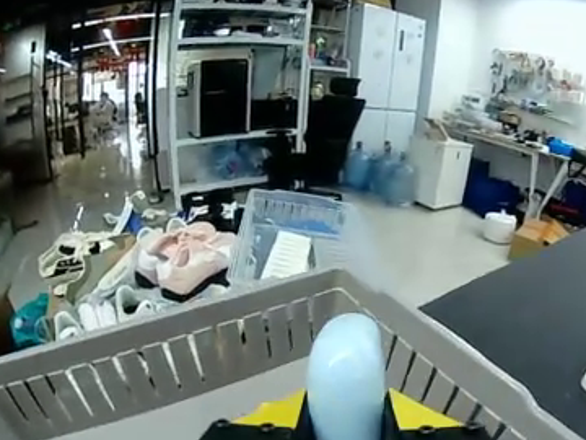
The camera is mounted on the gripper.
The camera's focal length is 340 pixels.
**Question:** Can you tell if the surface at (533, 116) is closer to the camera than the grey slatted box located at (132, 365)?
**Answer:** nope

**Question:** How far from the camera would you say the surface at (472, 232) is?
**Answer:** 244 centimetres

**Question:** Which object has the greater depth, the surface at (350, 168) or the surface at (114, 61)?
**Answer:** the surface at (114, 61)

